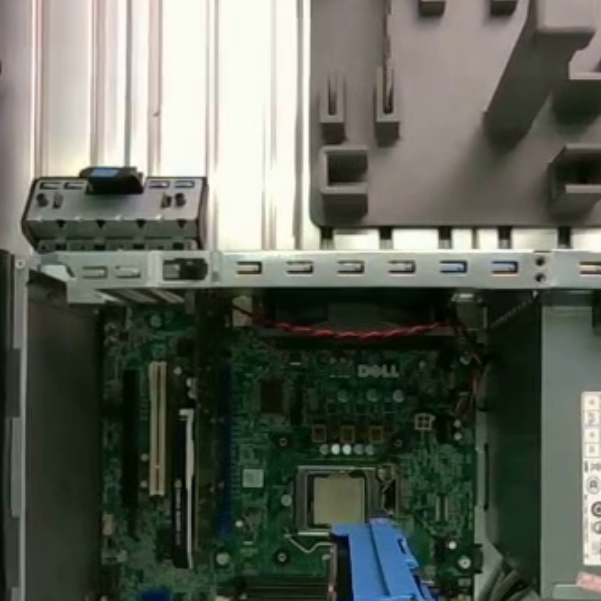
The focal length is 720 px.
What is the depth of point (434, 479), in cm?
45.9
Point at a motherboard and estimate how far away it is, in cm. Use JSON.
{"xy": [255, 434], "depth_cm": 46.3}
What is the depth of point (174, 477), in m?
0.395
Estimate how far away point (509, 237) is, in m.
0.479
